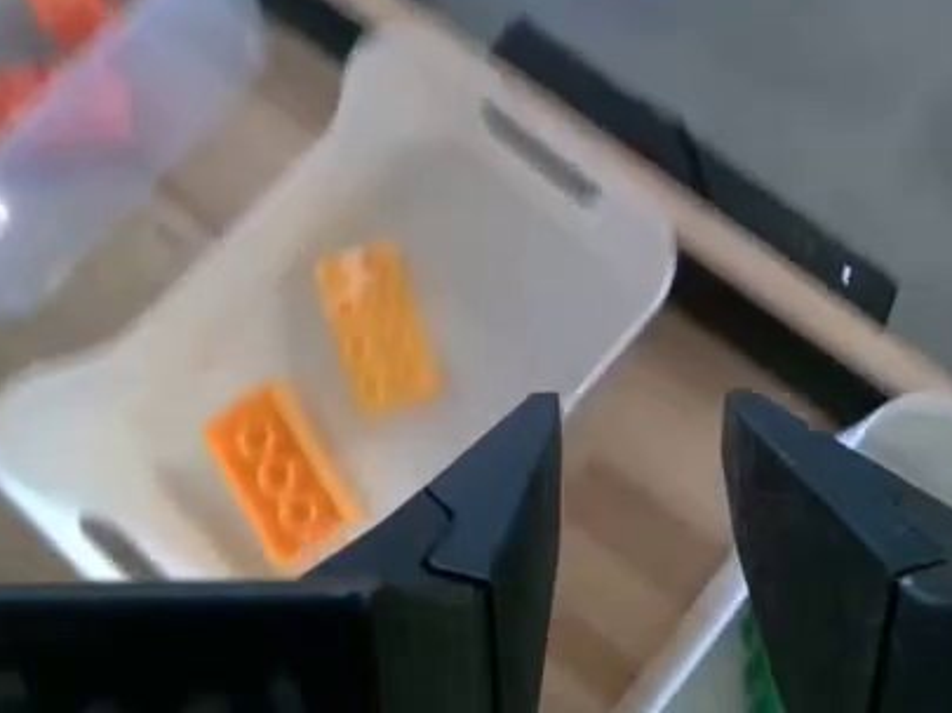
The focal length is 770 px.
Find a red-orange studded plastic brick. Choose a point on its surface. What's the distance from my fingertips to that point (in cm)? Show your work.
Where the fingertips would meet: pixel (653, 420), depth ≈ 10.9 cm
Red-orange studded plastic brick: pixel (295, 497), depth ≈ 28.1 cm
Forward = object depth - fingertip depth = 28.1 - 10.9 = 17.2 cm
Right of the fingertips ≈ -11.5 cm
Down from the fingertips ≈ 5.8 cm
Total distance = √(forward² + right² + down²) = √(17.2² + (-11.5)² + 5.8²) = 21.5 cm
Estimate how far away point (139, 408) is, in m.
0.295
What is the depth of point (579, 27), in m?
1.237
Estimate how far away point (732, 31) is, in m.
1.249
